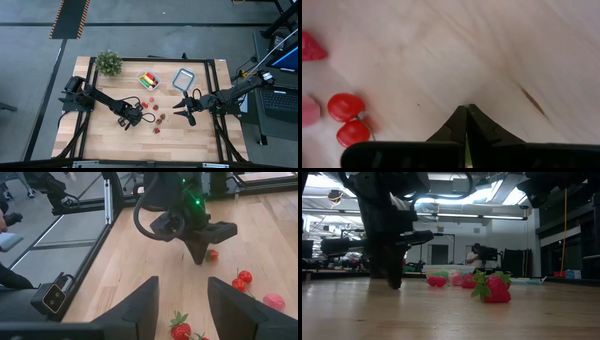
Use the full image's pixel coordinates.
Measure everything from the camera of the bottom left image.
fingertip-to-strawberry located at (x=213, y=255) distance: 31.9 cm
